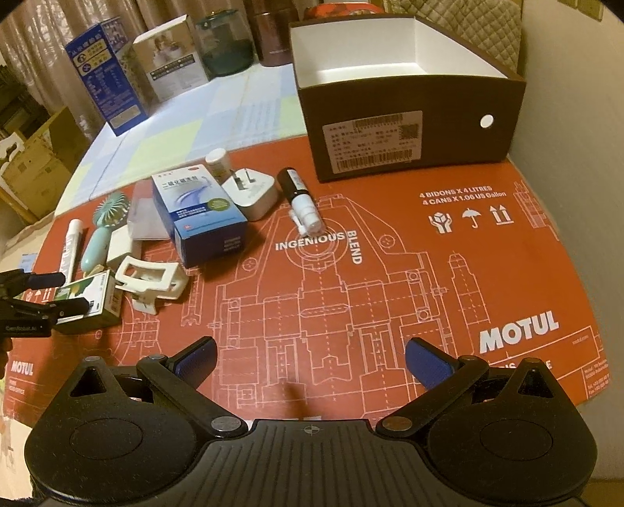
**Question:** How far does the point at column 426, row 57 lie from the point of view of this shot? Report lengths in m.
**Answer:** 0.409 m

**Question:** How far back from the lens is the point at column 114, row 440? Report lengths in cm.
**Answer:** 4.3 cm

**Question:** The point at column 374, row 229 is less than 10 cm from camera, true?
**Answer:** no

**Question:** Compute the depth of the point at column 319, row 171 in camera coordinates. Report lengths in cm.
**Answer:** 30.5 cm

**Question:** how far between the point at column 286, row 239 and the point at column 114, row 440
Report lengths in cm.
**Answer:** 25.4 cm

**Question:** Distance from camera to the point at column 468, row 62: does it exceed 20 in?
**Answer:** no

